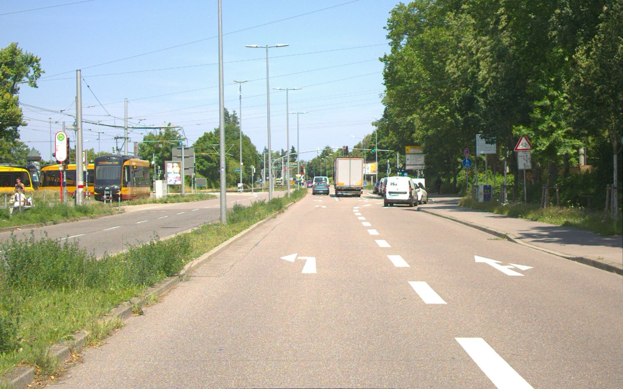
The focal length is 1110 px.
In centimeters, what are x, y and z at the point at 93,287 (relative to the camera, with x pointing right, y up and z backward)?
(-266, -119, -1372)

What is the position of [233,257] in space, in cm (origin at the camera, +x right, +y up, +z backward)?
(-147, -129, -2151)

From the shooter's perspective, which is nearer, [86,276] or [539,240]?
[86,276]

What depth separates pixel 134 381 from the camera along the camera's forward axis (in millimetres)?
8415

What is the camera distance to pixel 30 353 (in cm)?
874

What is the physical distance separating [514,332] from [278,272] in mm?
7449

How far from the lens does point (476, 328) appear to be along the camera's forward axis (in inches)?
453

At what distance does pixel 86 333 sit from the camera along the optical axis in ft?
33.3

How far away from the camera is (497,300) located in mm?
14303

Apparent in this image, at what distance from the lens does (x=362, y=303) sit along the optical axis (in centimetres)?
1378

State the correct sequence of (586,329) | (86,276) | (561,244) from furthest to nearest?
(561,244)
(86,276)
(586,329)

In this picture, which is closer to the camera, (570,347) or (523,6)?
(570,347)

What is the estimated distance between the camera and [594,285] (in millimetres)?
16801

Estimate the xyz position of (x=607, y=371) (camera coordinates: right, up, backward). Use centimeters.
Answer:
(243, -146, -906)

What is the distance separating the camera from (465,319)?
12182 millimetres

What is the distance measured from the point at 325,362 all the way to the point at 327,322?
266cm

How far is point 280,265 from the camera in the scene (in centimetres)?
1981

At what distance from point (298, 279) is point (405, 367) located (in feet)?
26.3

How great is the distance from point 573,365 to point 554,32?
38.3 metres

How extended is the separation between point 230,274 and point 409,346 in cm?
770

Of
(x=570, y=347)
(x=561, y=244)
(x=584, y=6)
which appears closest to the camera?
(x=570, y=347)

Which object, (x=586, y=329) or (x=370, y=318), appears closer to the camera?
(x=586, y=329)

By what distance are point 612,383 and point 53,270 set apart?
7618mm
